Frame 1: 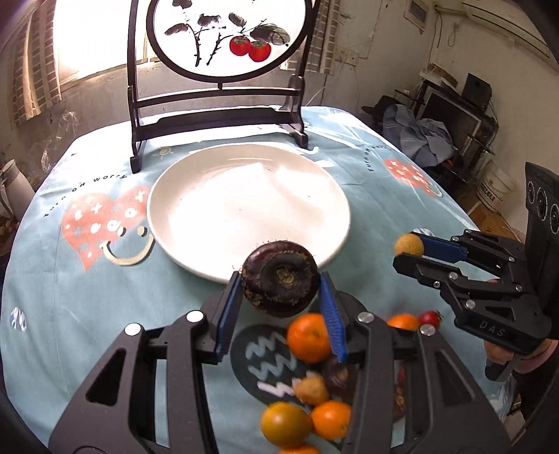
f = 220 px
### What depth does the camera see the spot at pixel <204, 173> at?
310 millimetres

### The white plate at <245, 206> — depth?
281 millimetres

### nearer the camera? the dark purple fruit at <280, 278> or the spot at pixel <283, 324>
The dark purple fruit at <280, 278>

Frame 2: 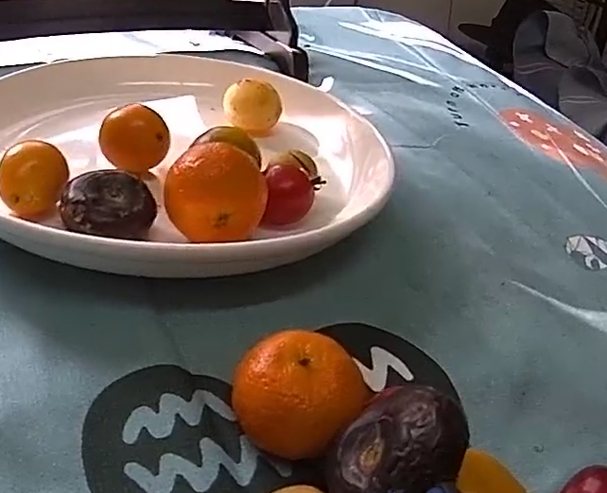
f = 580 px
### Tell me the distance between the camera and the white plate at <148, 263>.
213 millimetres

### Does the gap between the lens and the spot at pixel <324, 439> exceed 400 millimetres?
No

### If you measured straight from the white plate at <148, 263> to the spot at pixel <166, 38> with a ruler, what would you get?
420 millimetres

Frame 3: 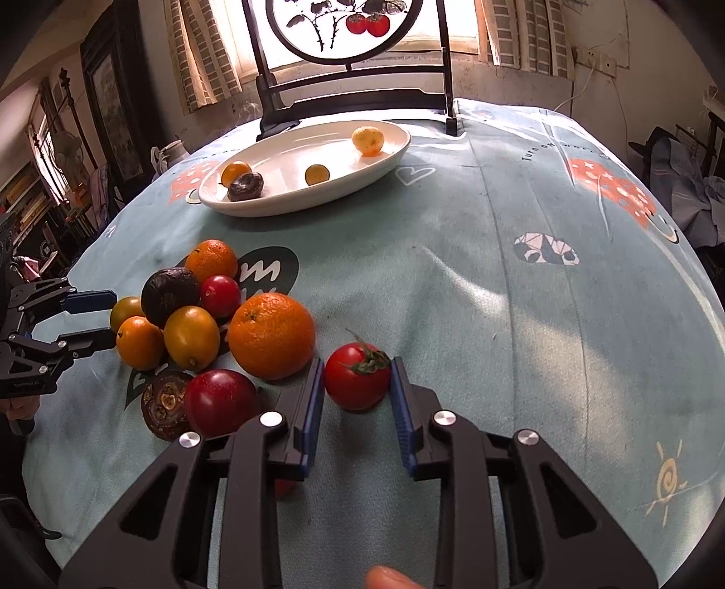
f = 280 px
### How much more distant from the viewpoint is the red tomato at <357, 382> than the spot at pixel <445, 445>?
38 millimetres

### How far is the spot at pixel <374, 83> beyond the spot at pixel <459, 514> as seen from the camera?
806 millimetres

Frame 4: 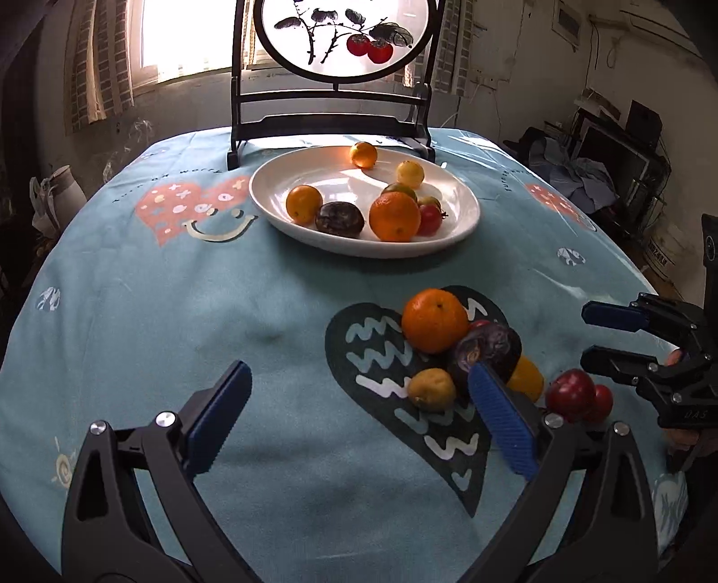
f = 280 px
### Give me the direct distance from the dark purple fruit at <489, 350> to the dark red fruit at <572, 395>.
82 millimetres

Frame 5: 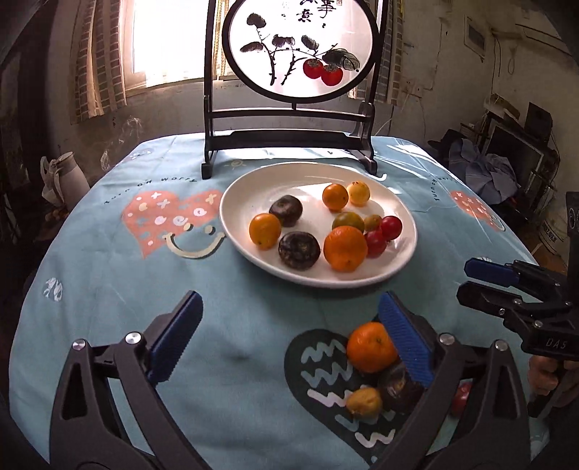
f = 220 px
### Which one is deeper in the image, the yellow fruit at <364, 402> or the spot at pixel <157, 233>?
The spot at pixel <157, 233>

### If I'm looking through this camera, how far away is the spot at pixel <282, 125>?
1006 millimetres

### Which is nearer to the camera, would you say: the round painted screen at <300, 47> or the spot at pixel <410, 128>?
The round painted screen at <300, 47>

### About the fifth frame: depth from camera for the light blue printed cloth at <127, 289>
180 millimetres

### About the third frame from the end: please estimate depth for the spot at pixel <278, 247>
217 millimetres

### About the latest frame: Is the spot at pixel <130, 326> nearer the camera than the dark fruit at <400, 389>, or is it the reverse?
The dark fruit at <400, 389>

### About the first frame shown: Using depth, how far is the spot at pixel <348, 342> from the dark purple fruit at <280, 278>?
52 millimetres

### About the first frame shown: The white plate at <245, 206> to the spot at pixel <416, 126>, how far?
1225 millimetres

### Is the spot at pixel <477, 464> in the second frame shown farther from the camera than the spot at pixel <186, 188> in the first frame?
No

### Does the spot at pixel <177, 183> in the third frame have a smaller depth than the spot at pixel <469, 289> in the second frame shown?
No

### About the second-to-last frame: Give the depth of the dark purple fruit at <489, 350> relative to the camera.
130 millimetres

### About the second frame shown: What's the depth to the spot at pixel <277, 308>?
249 millimetres

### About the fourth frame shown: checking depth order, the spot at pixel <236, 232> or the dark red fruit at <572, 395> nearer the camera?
The dark red fruit at <572, 395>

